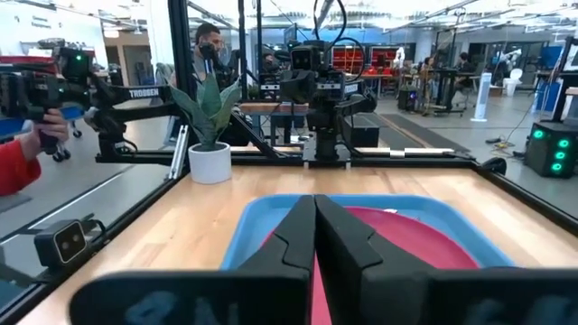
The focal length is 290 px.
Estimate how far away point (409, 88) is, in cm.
524.7
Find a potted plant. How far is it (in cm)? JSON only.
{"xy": [208, 112], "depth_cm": 66.0}
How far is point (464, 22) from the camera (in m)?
4.951
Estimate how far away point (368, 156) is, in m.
0.810
